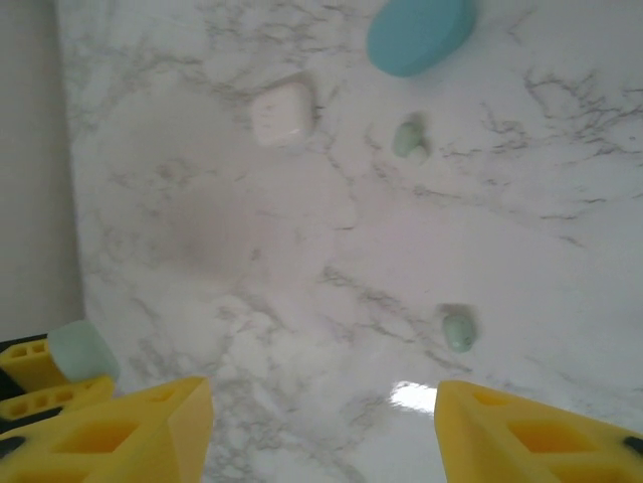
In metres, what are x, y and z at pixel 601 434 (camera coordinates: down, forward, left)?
(0.031, 0.065, -0.046)

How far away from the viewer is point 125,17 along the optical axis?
48.8 cm

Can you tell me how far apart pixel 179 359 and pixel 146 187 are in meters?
0.213

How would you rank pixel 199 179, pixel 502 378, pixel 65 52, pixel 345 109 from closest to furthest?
pixel 502 378 → pixel 345 109 → pixel 199 179 → pixel 65 52

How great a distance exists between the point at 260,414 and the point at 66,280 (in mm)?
520

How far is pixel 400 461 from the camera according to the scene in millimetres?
275

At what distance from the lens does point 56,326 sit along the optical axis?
2.255 ft

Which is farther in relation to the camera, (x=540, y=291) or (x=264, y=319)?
(x=264, y=319)

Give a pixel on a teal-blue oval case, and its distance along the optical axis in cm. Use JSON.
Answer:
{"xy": [420, 30], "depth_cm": 21.3}

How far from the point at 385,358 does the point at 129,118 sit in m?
0.440

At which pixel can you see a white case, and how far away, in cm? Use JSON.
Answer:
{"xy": [281, 113], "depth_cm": 29.4}

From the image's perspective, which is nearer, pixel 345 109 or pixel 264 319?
pixel 345 109

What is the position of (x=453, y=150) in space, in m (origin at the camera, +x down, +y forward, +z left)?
(-0.055, 0.232, -0.077)

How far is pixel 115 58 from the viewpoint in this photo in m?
0.517

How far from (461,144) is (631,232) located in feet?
0.308

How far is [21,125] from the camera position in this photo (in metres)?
0.654

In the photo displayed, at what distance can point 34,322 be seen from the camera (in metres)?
0.663

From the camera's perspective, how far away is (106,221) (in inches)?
22.73

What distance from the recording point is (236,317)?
0.387m
